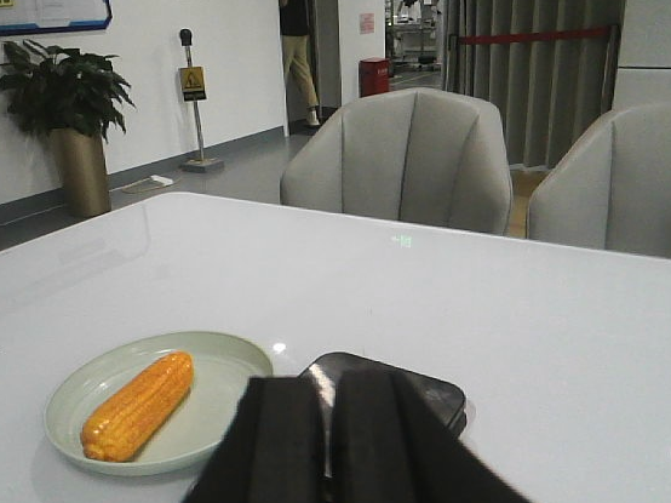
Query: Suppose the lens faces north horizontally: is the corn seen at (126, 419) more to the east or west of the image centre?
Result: West
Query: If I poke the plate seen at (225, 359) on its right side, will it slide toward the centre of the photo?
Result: No
